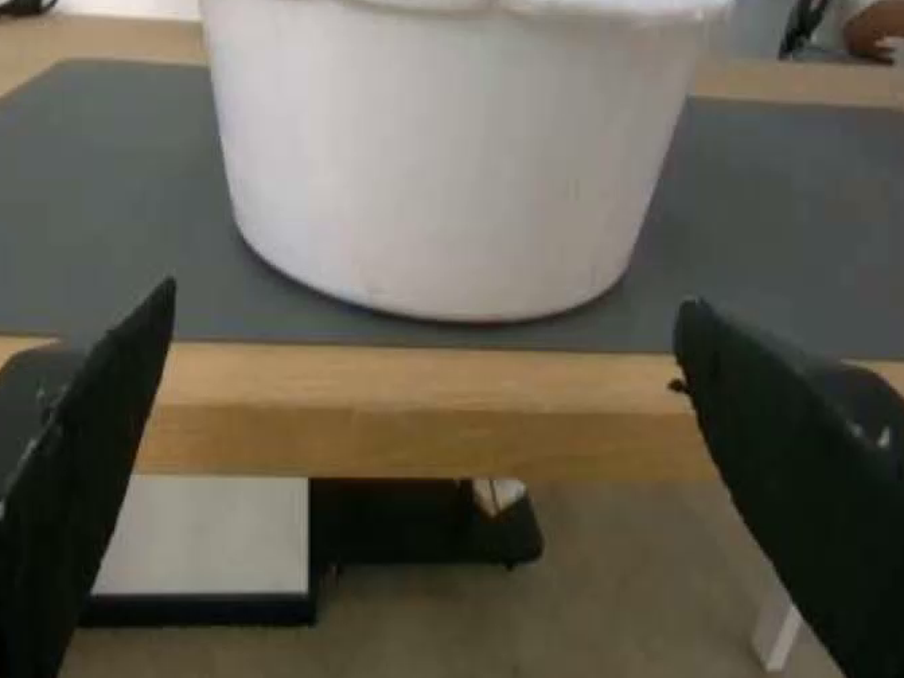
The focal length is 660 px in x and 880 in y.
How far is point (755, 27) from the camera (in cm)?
302.2
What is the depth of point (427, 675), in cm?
109.8
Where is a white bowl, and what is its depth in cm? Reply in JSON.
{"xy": [451, 115], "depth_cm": 20.6}
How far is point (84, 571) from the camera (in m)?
0.10
